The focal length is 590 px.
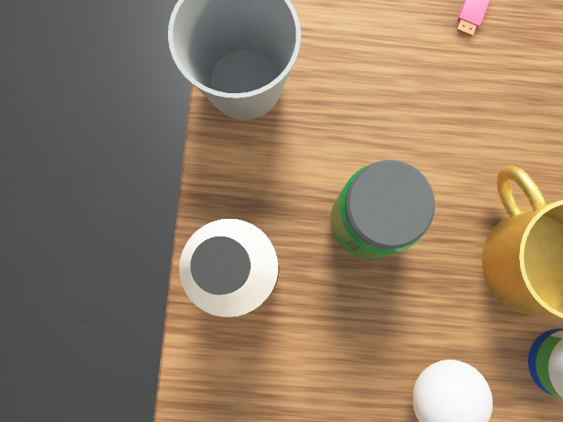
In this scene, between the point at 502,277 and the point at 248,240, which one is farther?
the point at 502,277

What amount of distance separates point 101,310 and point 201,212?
0.760 m

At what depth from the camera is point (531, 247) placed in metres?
0.458

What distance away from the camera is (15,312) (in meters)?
1.148

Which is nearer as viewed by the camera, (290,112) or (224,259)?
(224,259)

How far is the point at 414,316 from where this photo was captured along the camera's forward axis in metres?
0.456

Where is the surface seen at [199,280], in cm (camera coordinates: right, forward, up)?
(-4.2, 30.2, -3.5)

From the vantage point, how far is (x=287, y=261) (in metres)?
0.462

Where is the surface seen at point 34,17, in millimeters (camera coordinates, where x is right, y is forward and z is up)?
(-496, 1218, 390)

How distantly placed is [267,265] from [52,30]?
3.478 feet

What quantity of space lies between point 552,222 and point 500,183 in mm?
65

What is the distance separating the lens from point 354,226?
360mm

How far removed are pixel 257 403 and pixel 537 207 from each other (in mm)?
252

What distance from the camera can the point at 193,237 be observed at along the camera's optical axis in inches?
13.76

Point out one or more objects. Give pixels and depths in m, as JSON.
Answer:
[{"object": "mug", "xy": [559, 255], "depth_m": 0.457}, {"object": "cup", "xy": [236, 51], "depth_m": 0.478}]

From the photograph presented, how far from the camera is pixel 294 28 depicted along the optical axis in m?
0.388

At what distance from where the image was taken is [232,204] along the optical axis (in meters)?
0.468
